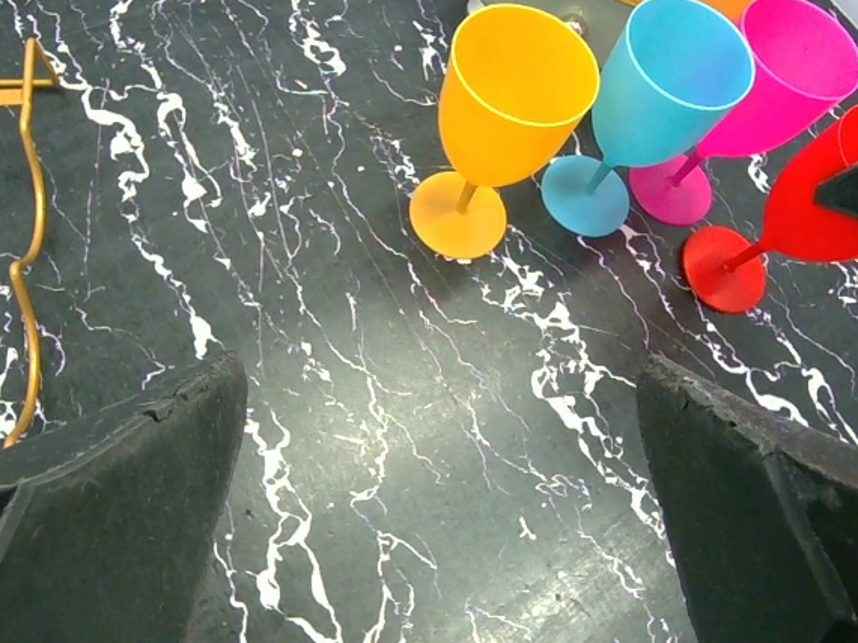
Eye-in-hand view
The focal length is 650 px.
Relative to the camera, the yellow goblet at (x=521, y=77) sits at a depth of 400 mm.
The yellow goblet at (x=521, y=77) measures 70 mm across.
